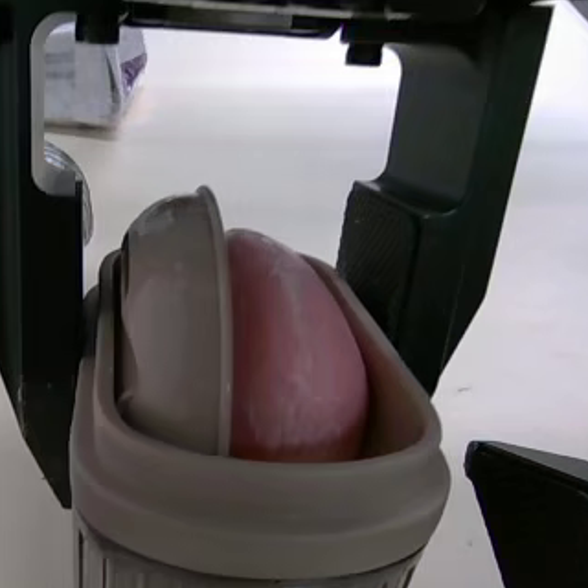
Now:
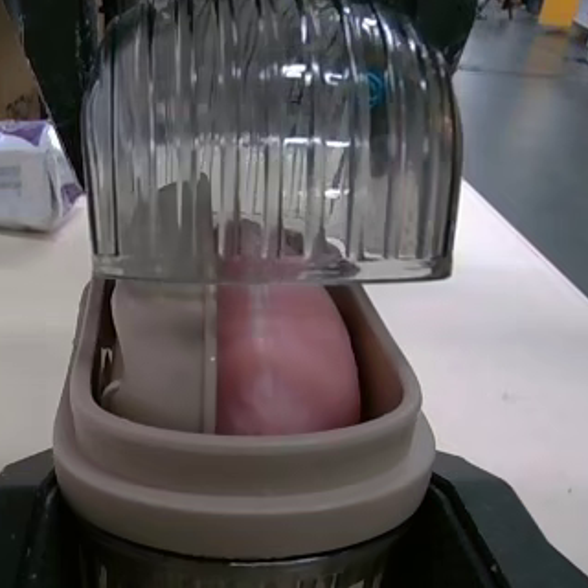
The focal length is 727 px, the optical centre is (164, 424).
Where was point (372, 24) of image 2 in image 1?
out of view
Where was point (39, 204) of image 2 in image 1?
[97, 96]
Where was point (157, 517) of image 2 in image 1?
moved
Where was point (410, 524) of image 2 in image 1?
on the gripper
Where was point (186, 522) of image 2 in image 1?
moved
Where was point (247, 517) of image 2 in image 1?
moved
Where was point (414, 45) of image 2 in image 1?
out of view
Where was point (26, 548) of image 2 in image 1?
on the gripper
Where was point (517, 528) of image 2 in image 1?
on the gripper
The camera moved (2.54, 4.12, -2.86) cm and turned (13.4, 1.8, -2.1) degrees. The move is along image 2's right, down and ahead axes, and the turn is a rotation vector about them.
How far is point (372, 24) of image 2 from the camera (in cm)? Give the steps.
Match in image 1: out of view, so can't triangulate
Depth ≈ 7.1 cm
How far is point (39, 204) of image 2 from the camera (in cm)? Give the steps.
Match in image 1: (97, 96)
Lens distortion: small
With the camera's turn undone = (97, 96) rotated by (-13.4, -1.8, 2.1) degrees = (88, 281)
Parallax in y = 281 - 204 = 77 px
Pixels from centre = 281 - 424 = -143 px
Depth = (focal length · move down - pixels from centre · move ahead) / parallax = (727 · 4.12 - (-143) · (-2.86)) / 77 = (2995.24 - 408.98) / 77 = 2586.26 / 77 = 33.6 cm
